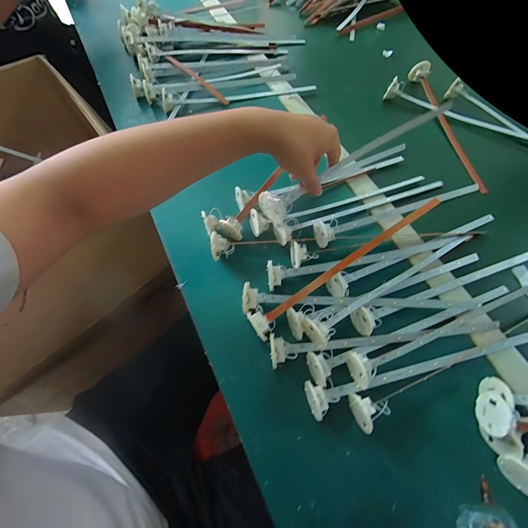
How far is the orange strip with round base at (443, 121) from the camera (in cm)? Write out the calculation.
Endpoints: (421, 62), (480, 193)
Actual span: about 26.0 cm
Span in the image = sqrt((480 - 421)^2 + (193 - 62)^2) = 144 px
Focal length: about 270 px
Distance from the camera = focal length * actual span / span in the image = 270 * 26.0 / 144 = 48.8 cm
